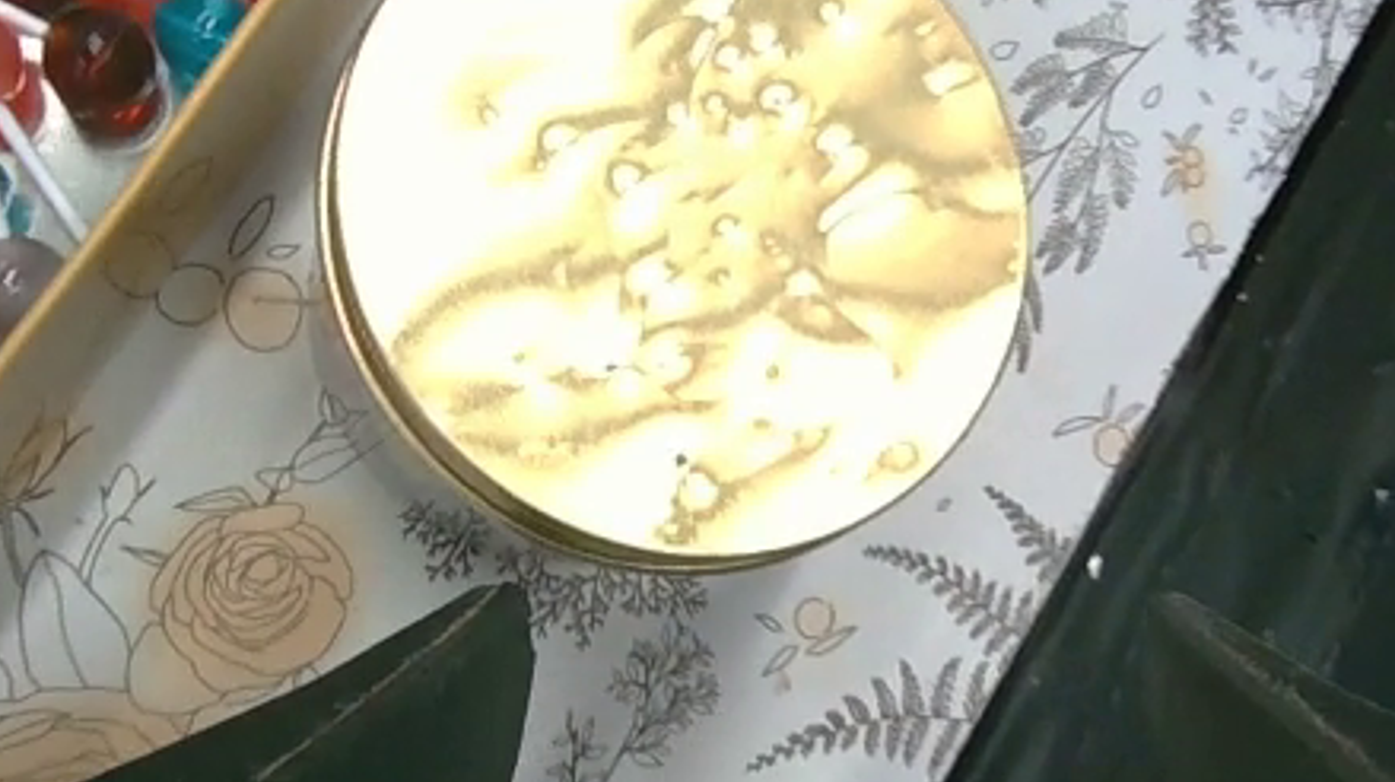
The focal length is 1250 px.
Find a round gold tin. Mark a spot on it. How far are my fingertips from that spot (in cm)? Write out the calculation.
Where the fingertips would meet: at (831, 624), depth ≈ 14.9 cm
Round gold tin: at (672, 208), depth ≈ 14.0 cm
Ahead = object depth − fingertip depth = 14.0 − 14.9 = -0.9 cm
Right of the fingertips ≈ -1.8 cm
Down from the fingertips ≈ -4.8 cm
Total distance = √(ahead² + right² + down²) = √((-0.9)² + (-1.8)² + (-4.8)²) = 5.2 cm
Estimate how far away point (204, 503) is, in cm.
18.1
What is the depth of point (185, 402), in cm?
18.1
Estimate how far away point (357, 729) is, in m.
0.100
